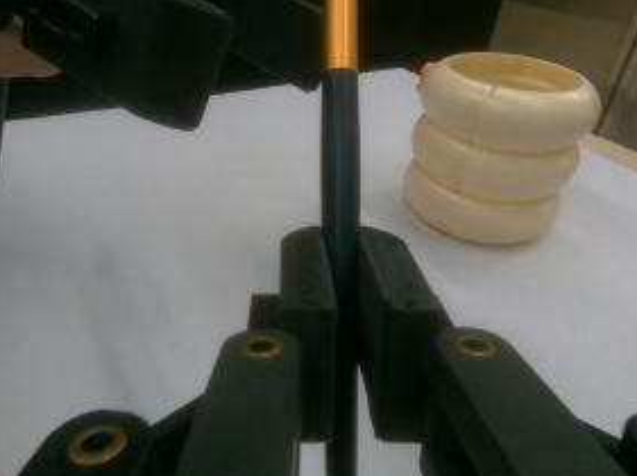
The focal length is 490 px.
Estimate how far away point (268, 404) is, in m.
0.05
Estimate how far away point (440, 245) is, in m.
0.31
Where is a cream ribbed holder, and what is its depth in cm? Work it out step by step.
Pixel: (511, 105)
Edge pixels: (414, 135), (577, 161)
Size in the image = √((577 - 414)² + (161 - 135)²) = 165 px
Actual size ≈ 9.4 cm
Depth = focal length · actual size / size in the image = 490 · 9.4 / 165 = 27.9 cm
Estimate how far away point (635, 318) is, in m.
0.27
